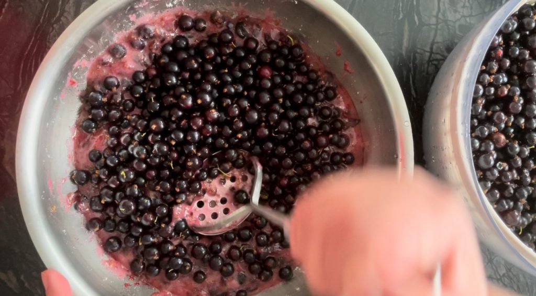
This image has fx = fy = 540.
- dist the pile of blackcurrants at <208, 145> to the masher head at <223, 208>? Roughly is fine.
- roughly 5 centimeters
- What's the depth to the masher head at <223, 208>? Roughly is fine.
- The camera is 39 centimeters from the masher head at <223, 208>.
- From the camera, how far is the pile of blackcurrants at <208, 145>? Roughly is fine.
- Approximately 38 centimeters.
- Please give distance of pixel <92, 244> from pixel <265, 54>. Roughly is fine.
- My estimate is 18 centimeters.
